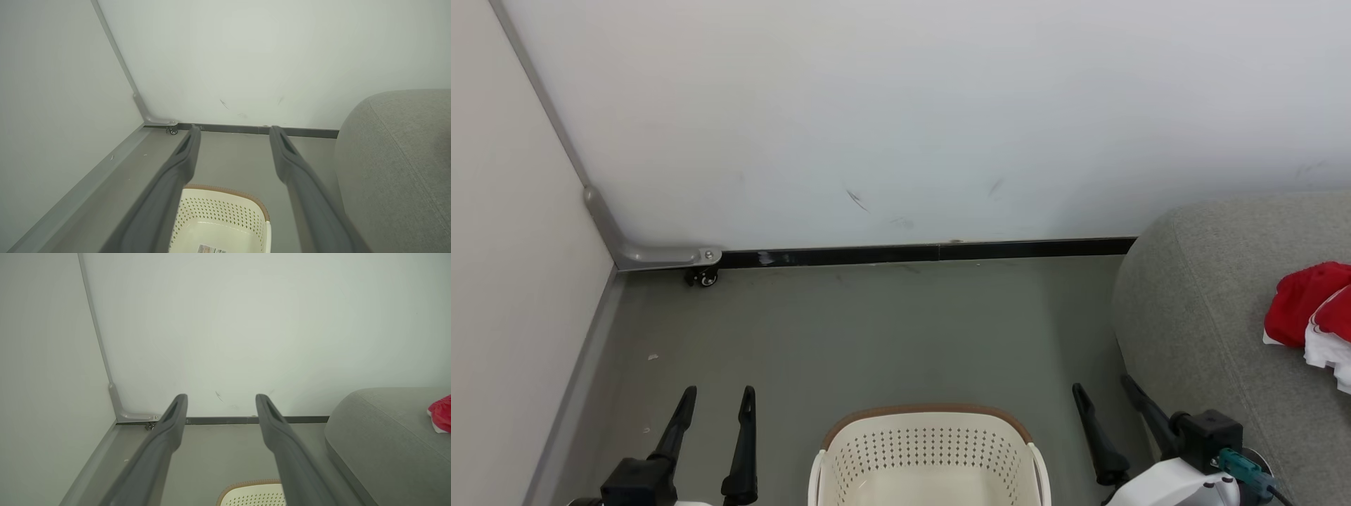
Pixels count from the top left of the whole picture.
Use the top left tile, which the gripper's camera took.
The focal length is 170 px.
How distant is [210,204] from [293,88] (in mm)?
545

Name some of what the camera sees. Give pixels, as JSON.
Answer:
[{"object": "small label", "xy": [211, 248]}]

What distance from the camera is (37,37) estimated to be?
55.7 centimetres

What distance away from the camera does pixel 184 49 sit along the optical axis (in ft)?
2.475

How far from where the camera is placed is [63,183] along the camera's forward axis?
64.8 cm

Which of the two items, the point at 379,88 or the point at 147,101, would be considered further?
the point at 147,101

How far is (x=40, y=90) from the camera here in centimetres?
57.7

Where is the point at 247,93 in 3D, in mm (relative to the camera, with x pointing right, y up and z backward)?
(107, 147, -788)

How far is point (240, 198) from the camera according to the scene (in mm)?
475

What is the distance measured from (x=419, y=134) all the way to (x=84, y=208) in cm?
104.6

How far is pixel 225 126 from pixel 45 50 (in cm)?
77.7

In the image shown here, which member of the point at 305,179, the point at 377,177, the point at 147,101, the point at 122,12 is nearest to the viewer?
the point at 305,179

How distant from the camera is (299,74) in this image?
673 mm

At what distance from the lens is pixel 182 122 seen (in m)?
1.027

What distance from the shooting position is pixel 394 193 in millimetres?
252

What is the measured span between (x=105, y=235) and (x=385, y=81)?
1.101m

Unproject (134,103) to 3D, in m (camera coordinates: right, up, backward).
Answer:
(-0.501, 0.122, -0.960)

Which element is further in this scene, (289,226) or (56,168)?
(56,168)
